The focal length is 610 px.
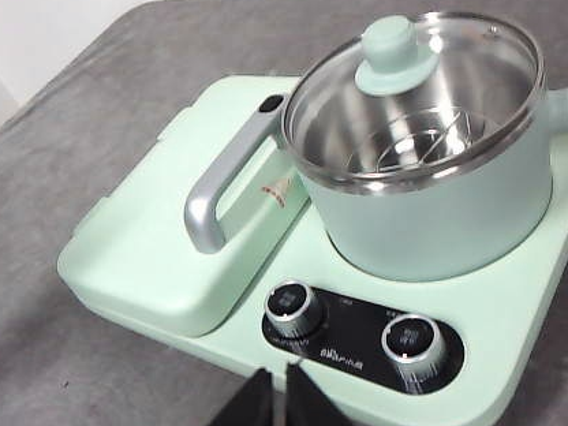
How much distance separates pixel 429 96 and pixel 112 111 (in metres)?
0.595

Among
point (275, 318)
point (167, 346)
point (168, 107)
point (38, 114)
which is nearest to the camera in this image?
point (275, 318)

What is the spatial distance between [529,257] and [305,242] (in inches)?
6.01

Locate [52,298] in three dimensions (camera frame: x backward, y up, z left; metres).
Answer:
(-0.606, -0.085, 0.229)

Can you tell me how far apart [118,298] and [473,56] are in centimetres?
28.8

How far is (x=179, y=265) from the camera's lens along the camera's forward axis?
0.431 meters

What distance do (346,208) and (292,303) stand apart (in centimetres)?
7.1

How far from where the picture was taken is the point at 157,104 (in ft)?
2.672

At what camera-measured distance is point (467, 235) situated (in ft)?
1.173

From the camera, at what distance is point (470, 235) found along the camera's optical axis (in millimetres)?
358

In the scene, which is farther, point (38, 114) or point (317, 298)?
point (38, 114)

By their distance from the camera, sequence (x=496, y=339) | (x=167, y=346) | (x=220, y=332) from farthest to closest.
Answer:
(x=167, y=346)
(x=220, y=332)
(x=496, y=339)

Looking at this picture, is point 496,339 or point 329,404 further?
point 496,339

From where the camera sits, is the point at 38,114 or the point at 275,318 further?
the point at 38,114

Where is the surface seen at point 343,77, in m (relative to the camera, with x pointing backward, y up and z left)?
(-0.414, 0.090, -0.039)

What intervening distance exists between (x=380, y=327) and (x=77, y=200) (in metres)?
0.466

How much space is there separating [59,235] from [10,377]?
0.595 ft

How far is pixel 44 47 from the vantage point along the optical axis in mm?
1377

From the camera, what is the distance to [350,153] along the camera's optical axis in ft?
1.394

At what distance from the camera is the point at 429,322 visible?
34.0cm

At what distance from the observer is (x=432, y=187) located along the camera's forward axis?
12.99 inches

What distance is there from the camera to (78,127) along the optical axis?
2.794ft

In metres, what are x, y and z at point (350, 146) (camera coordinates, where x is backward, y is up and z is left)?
(-0.425, 0.045, -0.045)
